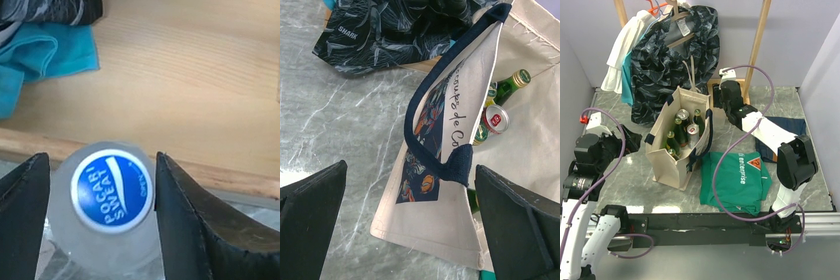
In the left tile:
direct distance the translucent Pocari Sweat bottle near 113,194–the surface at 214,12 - 304 mm
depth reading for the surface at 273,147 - 359 mm
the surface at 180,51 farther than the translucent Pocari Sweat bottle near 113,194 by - 241 mm
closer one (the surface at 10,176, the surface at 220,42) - The surface at 10,176
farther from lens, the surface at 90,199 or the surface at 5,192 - The surface at 90,199
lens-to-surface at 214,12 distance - 388 mm
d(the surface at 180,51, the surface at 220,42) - 41 mm
